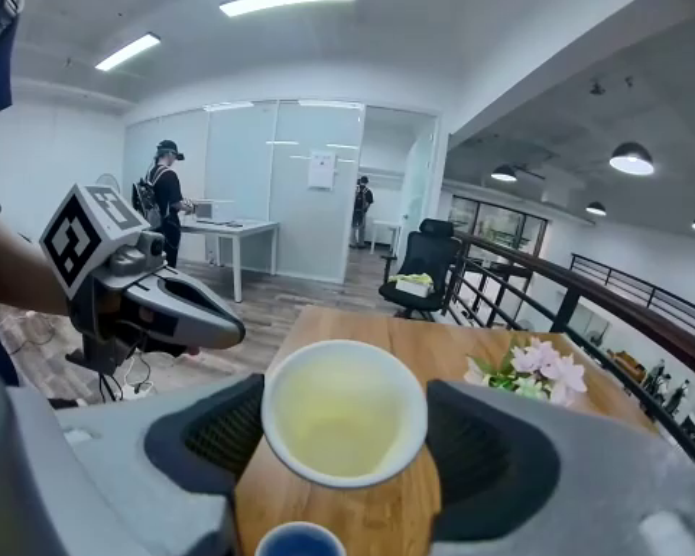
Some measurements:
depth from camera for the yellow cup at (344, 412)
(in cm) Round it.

10

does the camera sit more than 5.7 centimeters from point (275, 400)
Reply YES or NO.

YES.

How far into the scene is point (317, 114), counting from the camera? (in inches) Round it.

94

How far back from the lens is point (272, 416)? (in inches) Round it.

3

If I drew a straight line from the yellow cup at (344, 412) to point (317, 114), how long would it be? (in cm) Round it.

319

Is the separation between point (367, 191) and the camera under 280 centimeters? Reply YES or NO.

NO.

